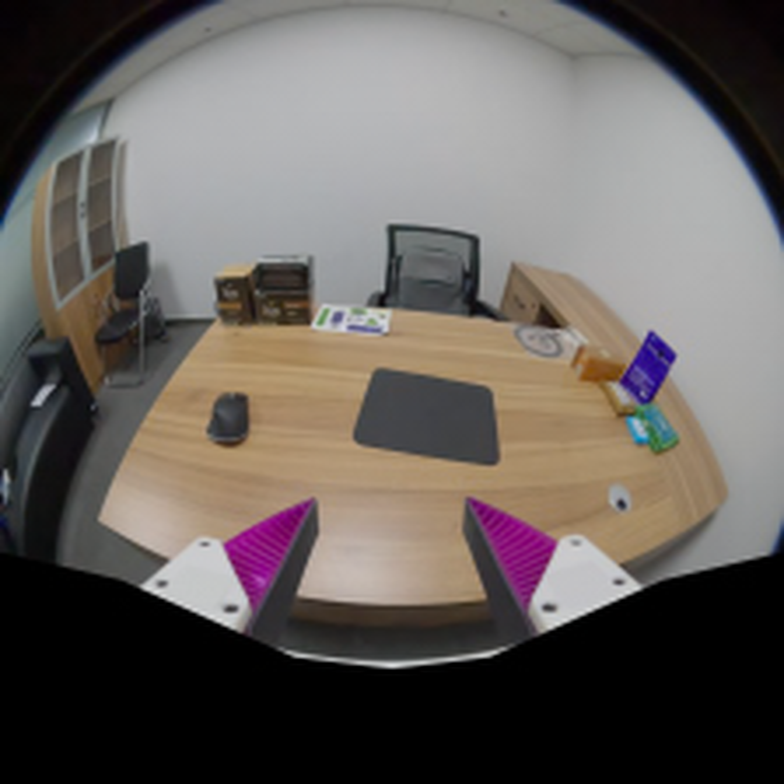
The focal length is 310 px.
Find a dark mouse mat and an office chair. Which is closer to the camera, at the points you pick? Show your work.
Dark mouse mat: pixel (425, 414), depth ≈ 56.4 cm
Office chair: pixel (428, 267), depth ≈ 115.5 cm
Comparison: 56.4 < 115.5
Closer to the camera: dark mouse mat
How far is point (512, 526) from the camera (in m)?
0.119
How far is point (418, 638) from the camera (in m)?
0.788
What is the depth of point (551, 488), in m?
0.462
